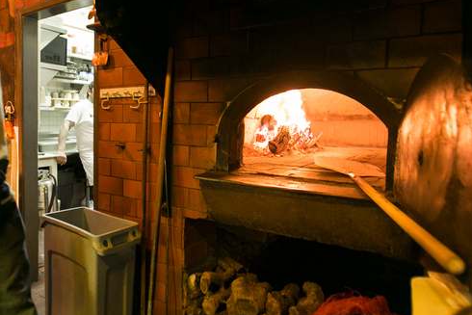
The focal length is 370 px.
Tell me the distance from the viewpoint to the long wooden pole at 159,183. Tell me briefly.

The distance from the camera to the long wooden pole at 159,183 is 178.5 centimeters.

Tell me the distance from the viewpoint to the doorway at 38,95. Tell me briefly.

The distance from the camera to the doorway at 38,95 is 266.9 centimeters.

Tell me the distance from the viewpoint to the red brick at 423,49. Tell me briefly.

The distance from the camera to the red brick at 423,49 is 129.8 centimeters.

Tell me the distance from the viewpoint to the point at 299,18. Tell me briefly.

The distance from the camera to the point at 299,18 is 149.3 centimeters.

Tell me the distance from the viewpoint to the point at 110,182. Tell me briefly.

The distance from the camera to the point at 110,182 is 219.4 centimeters.

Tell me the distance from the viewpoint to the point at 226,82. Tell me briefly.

The distance from the camera to the point at 226,82 is 168.4 centimeters.

